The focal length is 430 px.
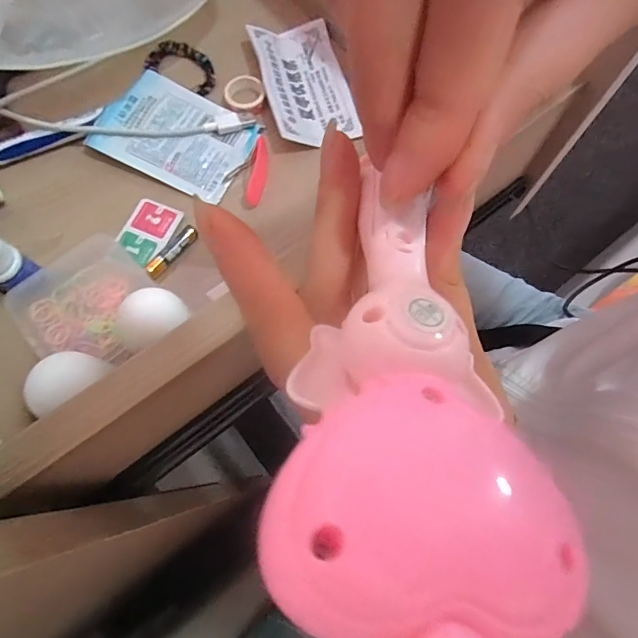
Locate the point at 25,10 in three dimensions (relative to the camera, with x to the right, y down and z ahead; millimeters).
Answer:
(-182, -191, 274)

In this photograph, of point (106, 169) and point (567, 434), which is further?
point (106, 169)

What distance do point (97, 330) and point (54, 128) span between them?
0.516 feet

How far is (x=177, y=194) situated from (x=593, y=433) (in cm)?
29.2

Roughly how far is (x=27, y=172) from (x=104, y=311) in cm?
13.5

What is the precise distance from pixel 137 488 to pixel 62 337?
0.341ft

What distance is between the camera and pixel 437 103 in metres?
0.084

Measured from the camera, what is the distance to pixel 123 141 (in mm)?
314

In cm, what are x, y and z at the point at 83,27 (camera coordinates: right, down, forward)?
(-15.6, -19.3, 29.3)

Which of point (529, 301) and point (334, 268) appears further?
point (529, 301)

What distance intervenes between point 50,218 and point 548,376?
35.6cm

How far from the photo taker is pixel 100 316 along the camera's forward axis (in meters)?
0.273

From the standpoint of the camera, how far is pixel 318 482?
69mm

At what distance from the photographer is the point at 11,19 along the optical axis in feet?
0.892

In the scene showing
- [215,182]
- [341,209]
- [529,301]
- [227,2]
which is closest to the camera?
[341,209]

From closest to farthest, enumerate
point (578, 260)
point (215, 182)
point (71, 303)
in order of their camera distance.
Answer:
point (71, 303)
point (215, 182)
point (578, 260)

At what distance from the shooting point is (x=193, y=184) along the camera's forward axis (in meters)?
0.313

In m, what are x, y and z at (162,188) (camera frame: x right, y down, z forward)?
(-0.111, -0.093, 0.312)

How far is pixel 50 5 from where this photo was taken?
0.925ft

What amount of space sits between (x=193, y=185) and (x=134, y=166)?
0.043 metres

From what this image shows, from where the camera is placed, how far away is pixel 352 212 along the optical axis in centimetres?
11.7

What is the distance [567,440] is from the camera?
8.11 inches

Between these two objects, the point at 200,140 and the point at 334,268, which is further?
the point at 200,140
